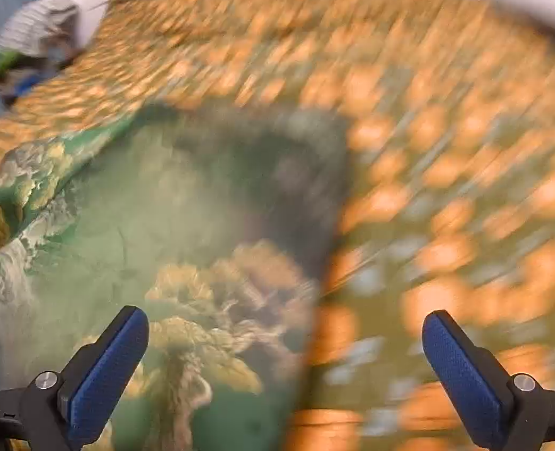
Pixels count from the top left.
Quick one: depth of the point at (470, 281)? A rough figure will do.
roughly 9 inches
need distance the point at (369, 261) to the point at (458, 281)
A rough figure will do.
roughly 3 inches
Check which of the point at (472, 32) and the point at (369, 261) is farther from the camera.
the point at (472, 32)
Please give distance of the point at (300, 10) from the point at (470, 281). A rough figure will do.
roughly 37 inches
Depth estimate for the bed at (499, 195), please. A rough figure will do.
roughly 10 inches
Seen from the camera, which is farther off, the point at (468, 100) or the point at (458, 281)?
the point at (468, 100)
